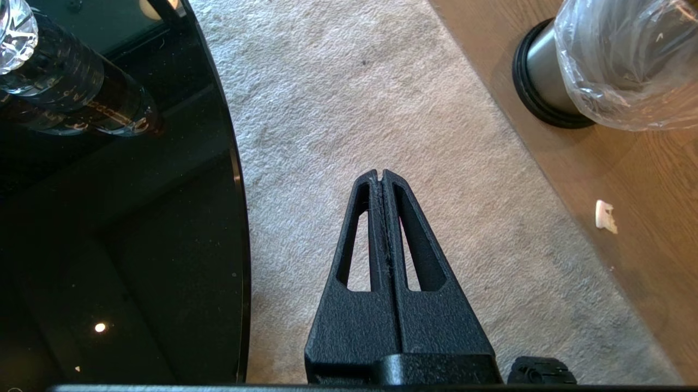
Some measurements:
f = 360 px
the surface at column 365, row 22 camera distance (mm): 710
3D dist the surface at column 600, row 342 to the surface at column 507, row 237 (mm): 255
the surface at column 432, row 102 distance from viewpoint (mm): 695
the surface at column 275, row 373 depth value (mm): 631
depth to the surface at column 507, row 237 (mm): 670
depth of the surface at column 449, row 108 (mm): 695
